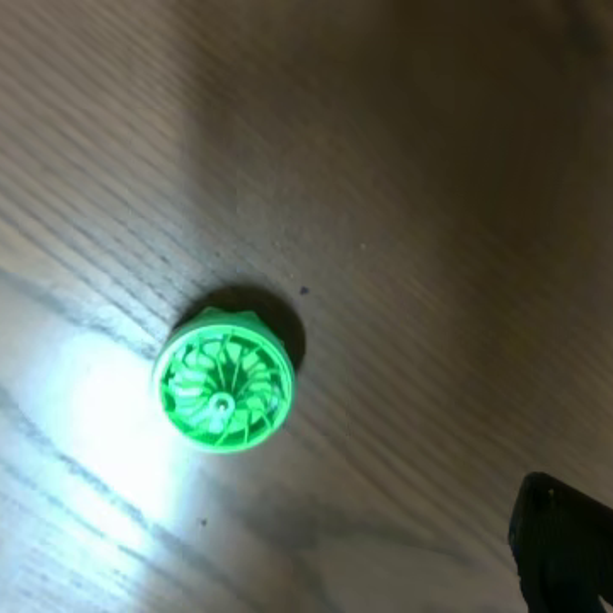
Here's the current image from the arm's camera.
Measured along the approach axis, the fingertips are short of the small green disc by 10 cm.
